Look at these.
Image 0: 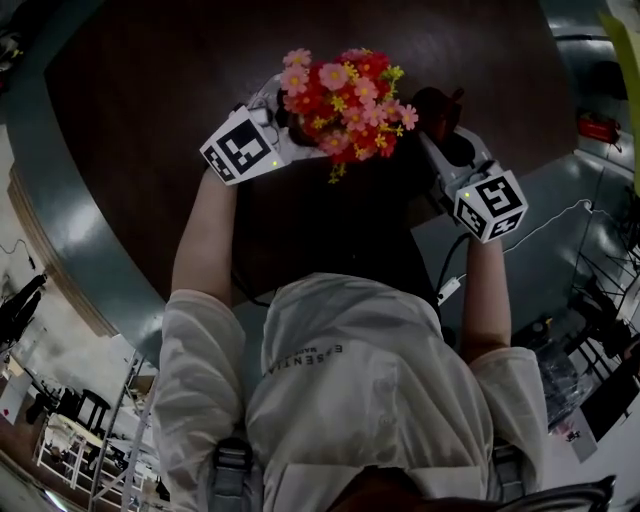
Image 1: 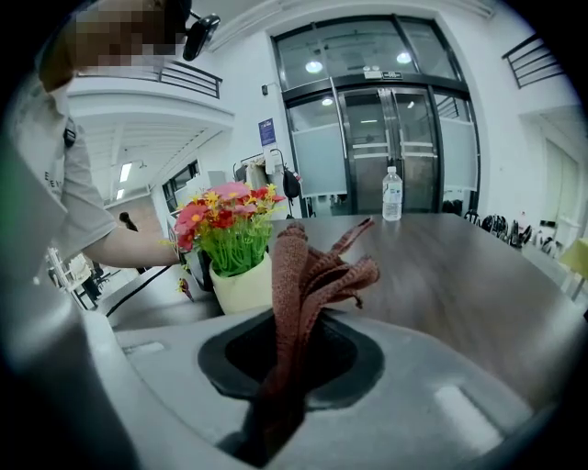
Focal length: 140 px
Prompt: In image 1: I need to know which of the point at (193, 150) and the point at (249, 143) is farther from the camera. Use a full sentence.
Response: Comparing the point at (193, 150) with the point at (249, 143), the object at greater depth is the point at (193, 150).

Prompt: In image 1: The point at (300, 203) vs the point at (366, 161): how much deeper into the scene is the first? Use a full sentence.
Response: The camera's distance to the point at (300, 203) is greater than its distance to the point at (366, 161) by 0.63 m.

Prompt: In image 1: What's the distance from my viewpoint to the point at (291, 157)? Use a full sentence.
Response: Relative to the camera, the point at (291, 157) sits at a depth of 2.26 m.

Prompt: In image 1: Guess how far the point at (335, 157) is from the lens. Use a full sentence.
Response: From where the picture was taken, the point at (335, 157) is about 2.12 m away.

